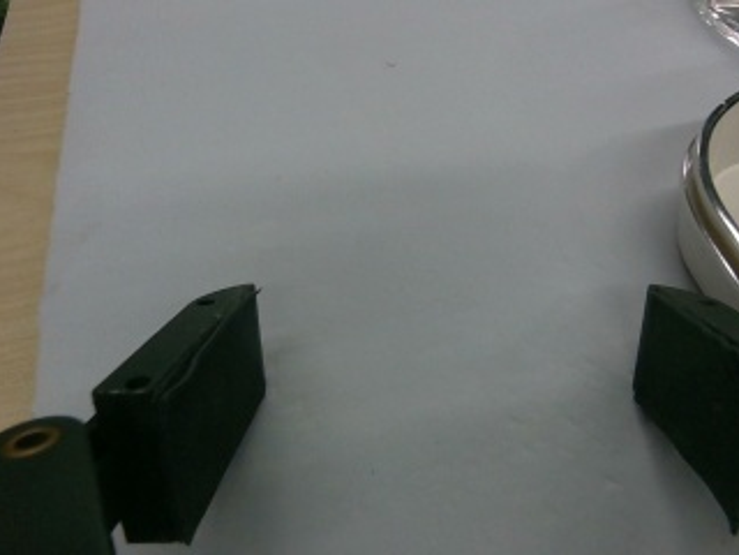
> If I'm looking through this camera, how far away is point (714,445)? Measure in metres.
Somewhere near 0.065 metres.
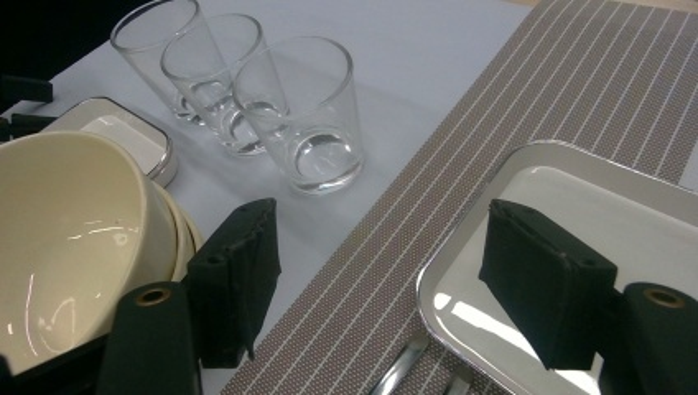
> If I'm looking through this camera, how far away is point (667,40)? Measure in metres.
Somewhere near 0.285 metres.
